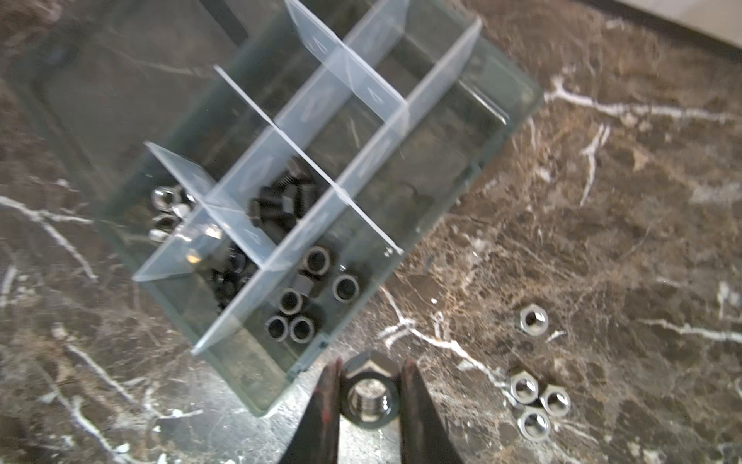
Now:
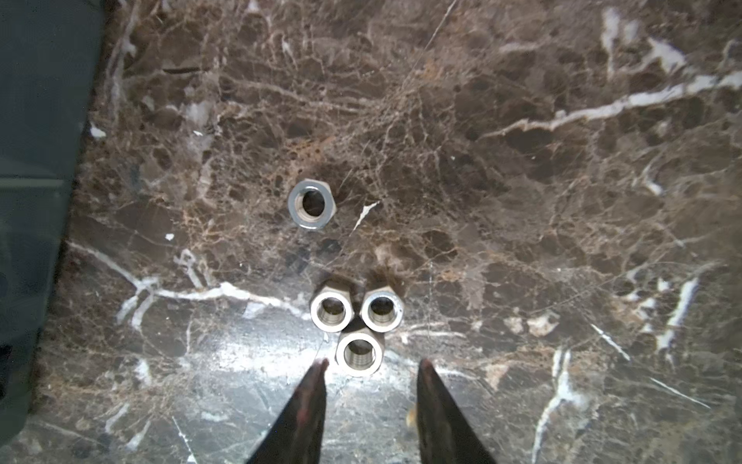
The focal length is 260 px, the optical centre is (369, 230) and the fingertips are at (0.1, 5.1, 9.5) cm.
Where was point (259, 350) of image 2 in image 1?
[458, 394]
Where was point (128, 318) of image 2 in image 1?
[385, 338]
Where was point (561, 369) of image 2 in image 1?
out of view
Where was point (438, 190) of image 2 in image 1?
[604, 340]
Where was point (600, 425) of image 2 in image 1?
out of view
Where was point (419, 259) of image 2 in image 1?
[580, 377]
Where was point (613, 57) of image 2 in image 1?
[723, 308]
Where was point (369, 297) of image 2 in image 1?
[550, 390]
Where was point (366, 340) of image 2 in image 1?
[542, 418]
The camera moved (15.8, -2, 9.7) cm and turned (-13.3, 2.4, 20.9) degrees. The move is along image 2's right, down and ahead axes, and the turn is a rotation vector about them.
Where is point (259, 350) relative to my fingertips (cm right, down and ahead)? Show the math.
Match in image 1: (458, 394)
Lens distortion: small
Corrected for the turn = (458, 394) rotated by (13.3, -2.4, -20.9) degrees = (475, 284)
Parallax in x = 475 - 259 = 216 px
Pixels from centre = 475 - 369 = 106 px
Depth = (focal length * move right - pixels from centre * move ahead) / parallax = (260 * 15.8 - 106 * 9.7) / 216 = (4108 - 1028.2) / 216 = 3079.8 / 216 = 14.3 cm
Right of the camera: about -6.1 cm
Down from the camera: about 6.2 cm
From the fingertips = (right, down, depth) - fingertips = (-6.1, 6.2, 14.3) - (0.1, 5.1, 9.5) = (-6.2, 1.1, 4.8) cm
Between the fingers? no
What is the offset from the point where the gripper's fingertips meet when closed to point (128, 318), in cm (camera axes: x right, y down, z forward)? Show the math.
Match in image 1: (385, 338)
Lens distortion: small
Corrected for the turn = (385, 338) rotated by (13.3, -2.4, -20.9) degrees = (398, 263)
Parallax in x = 398 - 128 = 270 px
Pixels from centre = 398 - 369 = 29 px
Depth = (focal length * move right - pixels from centre * move ahead) / parallax = (260 * 15.8 - 29 * 9.7) / 270 = (4108 - 281.3) / 270 = 3826.7 / 270 = 14.2 cm
Right of the camera: about -13.2 cm
Down from the camera: about 4.5 cm
From the fingertips = (right, down, depth) - fingertips = (-13.2, 4.5, 14.2) - (0.1, 5.1, 9.5) = (-13.3, -0.6, 4.7) cm
Between the fingers? no
